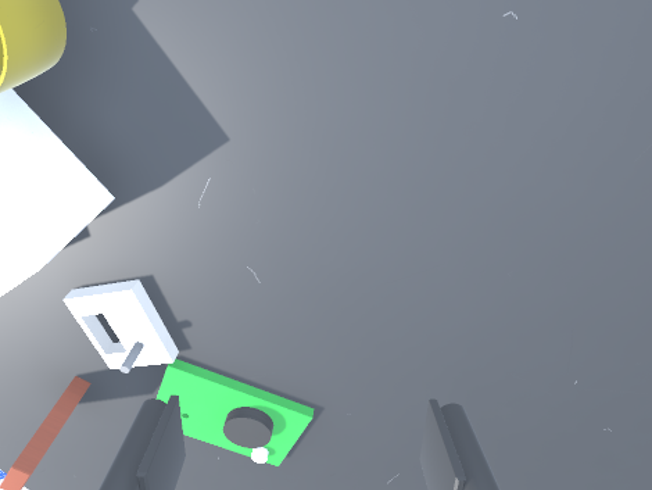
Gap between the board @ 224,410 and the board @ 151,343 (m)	0.005
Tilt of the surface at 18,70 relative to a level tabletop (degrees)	88
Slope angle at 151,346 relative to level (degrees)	0
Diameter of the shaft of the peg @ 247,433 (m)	0.040
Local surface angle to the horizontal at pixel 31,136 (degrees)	90
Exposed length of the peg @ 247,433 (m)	0.011
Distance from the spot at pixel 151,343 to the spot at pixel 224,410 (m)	0.086
